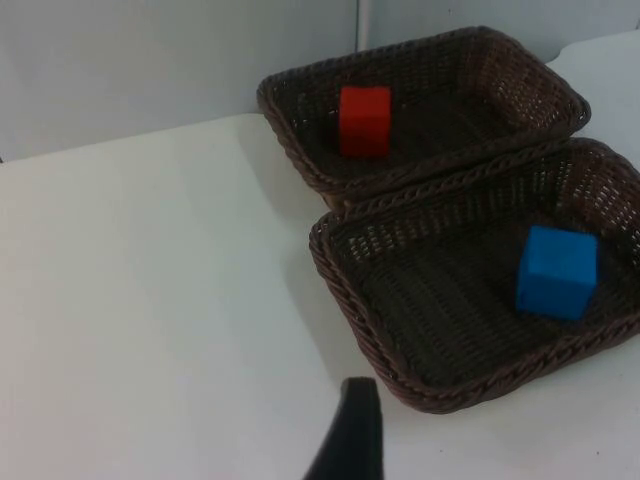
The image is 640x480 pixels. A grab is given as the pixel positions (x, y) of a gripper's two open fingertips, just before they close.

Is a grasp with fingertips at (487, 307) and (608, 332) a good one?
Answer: No

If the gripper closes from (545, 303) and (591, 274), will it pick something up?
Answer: No

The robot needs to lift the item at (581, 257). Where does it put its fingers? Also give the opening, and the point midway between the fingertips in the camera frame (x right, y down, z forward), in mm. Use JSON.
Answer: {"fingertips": [[505, 268], [597, 286]], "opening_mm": 71, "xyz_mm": [183, 21, 498]}

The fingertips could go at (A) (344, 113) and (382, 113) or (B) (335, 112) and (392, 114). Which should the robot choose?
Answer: B

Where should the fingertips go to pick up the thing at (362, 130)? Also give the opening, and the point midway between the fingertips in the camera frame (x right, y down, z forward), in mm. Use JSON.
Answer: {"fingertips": [[328, 126], [398, 127]], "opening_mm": 70, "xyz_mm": [40, -126, 619]}

